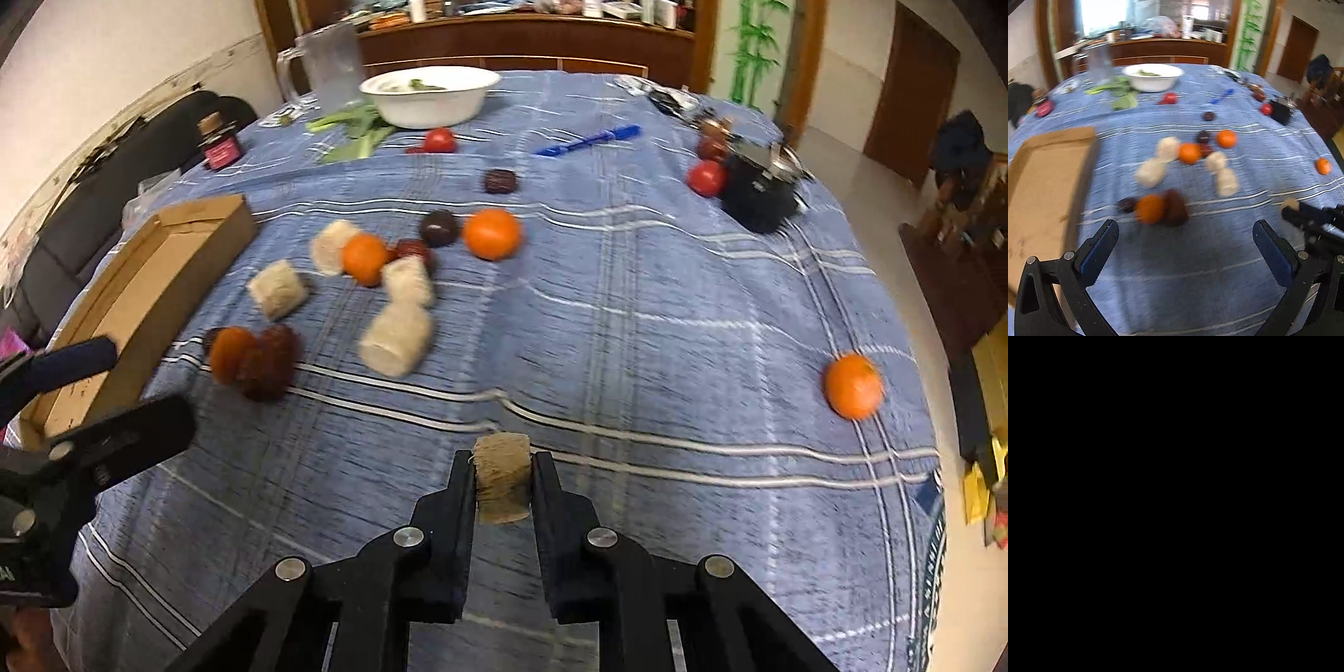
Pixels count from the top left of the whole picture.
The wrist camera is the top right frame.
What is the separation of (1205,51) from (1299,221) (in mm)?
967

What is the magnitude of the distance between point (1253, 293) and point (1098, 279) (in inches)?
6.90

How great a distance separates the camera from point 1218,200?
19.9cm

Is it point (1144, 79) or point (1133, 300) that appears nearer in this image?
point (1133, 300)

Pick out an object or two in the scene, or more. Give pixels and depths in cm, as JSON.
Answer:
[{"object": "small dark date", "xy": [1126, 204], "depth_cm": 17.8}, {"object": "orange", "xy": [1149, 208], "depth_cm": 16.3}, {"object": "larger reddish-brown date", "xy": [1176, 210], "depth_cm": 16.7}]

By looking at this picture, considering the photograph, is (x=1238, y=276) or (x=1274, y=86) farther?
(x=1274, y=86)

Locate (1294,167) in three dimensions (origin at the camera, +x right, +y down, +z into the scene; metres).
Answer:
(0.220, -0.003, 0.235)

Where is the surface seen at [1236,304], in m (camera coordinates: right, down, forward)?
(0.063, 0.148, 0.115)

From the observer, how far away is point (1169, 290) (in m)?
0.130

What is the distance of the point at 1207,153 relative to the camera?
0.762 feet

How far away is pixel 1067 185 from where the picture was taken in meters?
0.203

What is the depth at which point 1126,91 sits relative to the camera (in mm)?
359

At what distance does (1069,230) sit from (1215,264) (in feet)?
0.557

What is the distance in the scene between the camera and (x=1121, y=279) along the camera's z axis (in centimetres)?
13.4

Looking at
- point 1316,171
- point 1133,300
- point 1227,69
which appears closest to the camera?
point 1133,300

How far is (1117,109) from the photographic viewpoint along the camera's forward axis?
0.316 m

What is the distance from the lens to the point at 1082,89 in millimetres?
414

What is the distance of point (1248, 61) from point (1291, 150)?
0.969 m
